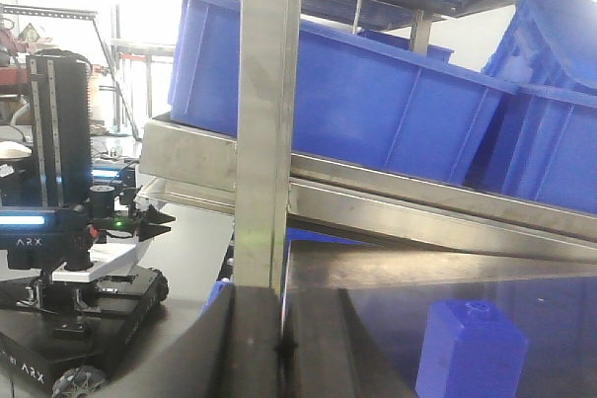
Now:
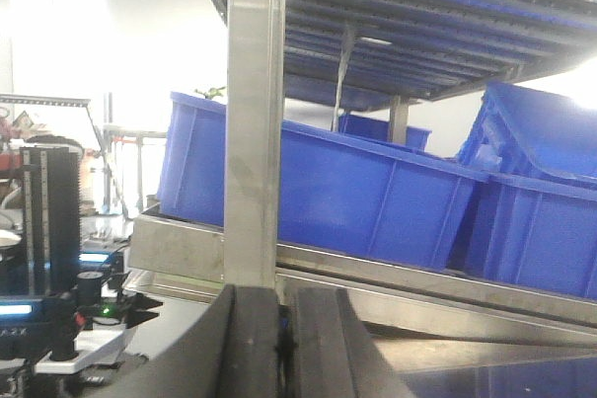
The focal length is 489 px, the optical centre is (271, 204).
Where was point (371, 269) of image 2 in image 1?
[387, 181]
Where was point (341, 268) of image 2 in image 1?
[357, 180]
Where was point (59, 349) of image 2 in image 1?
[74, 259]
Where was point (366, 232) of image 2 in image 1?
[384, 145]
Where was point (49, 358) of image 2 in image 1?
[65, 268]
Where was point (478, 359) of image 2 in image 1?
[490, 271]
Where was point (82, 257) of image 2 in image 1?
[93, 172]
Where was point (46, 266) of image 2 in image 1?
[58, 179]
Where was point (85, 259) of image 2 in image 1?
[96, 174]
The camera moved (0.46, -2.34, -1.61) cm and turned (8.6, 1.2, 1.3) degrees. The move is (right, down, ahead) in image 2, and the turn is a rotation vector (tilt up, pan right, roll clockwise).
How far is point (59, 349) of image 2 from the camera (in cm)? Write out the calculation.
In image 1: (74, 259)
Lens distortion: small
With the camera's turn undone = (74, 259) rotated by (-8.6, -1.2, -1.3) degrees = (58, 341)
Disparity in y = 341 - 349 = -8 px, too small to triangulate
Depth: about 115.7 cm
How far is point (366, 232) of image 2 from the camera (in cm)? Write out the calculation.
In image 1: (384, 145)
Lens distortion: small
With the camera's turn undone = (384, 145) rotated by (-8.6, -1.2, -1.3) degrees = (372, 216)
Disparity in y = 216 - 232 = -16 px
Pixels from centre = 216 - 204 = 12 px
Depth = (focal length * move down - pixels from centre * move ahead) / disparity = (489 * (-2.34) - 12 * (-1.61)) / (-16) = (-1144.26 - (-19.32)) / (-16) = -1124.94 / (-16) = 70.3 cm
